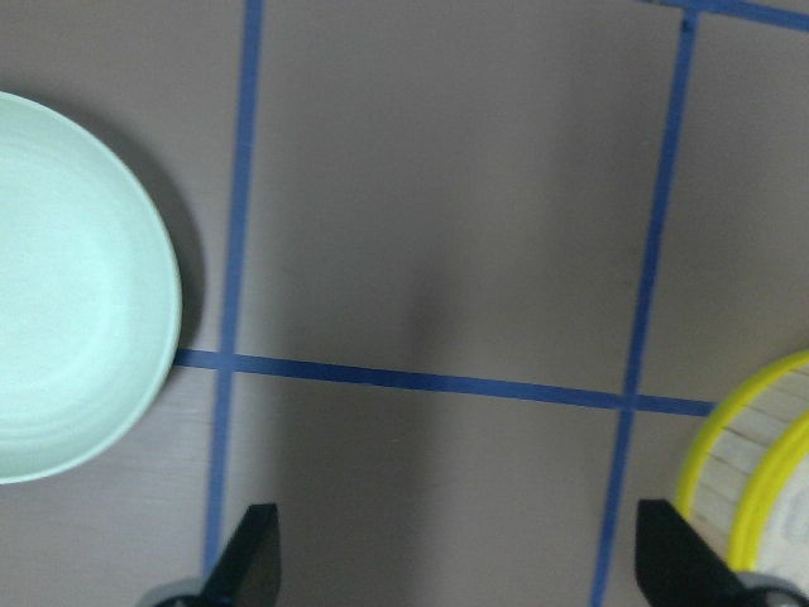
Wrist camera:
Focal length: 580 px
(1) State whether the steamer rims at (756, 508) appears left or right of the gripper.
Solution: Going by the photo, right.
(2) What is the depth gap between the gripper fingertips and the steamer rims at (756, 508), along the approach direction only?
Solution: I'd say 13.4 cm.
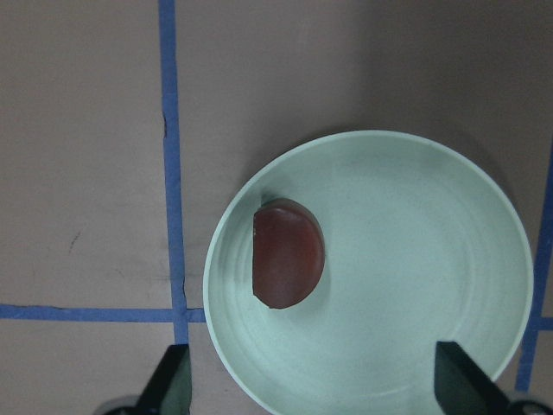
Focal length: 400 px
(3) What is the depth gap between the gripper fingertips and the bun at (287, 252), along the approach direction only?
Solution: I'd say 6.8 cm.
